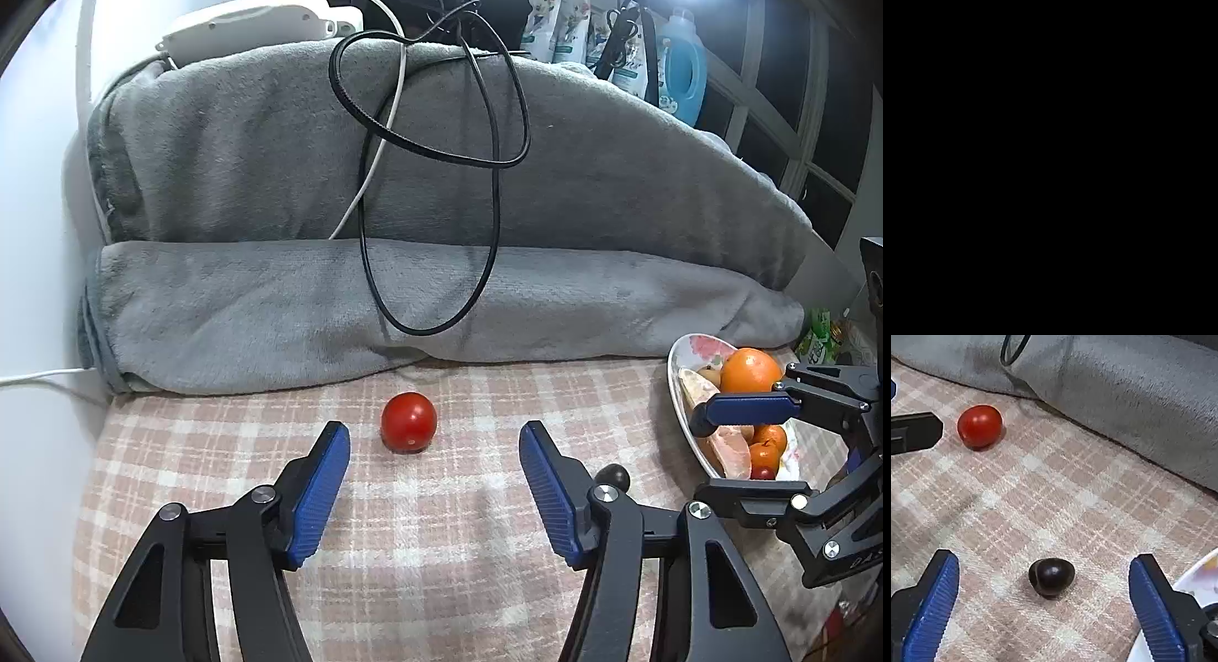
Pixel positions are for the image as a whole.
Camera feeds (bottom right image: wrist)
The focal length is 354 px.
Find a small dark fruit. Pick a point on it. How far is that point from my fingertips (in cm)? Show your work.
Where the fingertips would meet: pixel (1043, 567), depth ~ 12.9 cm
Small dark fruit: pixel (1052, 578), depth ~ 17.7 cm
Forward = object depth - fingertip depth = 17.7 - 12.9 = 4.8 cm
Right of the fingertips ~ 0.5 cm
Down from the fingertips ~ 2.0 cm
Straight-line distance = sqrt(forward**2 + right**2 + down**2) = sqrt(4.8**2 + 0.5**2 + 2.0**2) = 5.2 cm
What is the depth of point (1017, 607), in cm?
18.7
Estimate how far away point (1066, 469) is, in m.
0.241
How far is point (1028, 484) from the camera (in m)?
0.237
